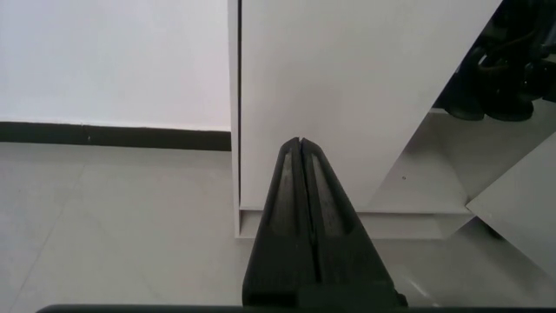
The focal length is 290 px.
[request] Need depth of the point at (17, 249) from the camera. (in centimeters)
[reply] 39.2
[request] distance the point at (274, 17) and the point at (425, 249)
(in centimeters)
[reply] 44.9
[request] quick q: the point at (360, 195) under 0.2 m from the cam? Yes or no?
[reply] No.
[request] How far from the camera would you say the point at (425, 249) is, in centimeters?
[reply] 46.4
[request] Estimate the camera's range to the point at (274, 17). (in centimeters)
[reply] 18.4
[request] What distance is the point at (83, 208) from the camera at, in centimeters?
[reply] 43.6
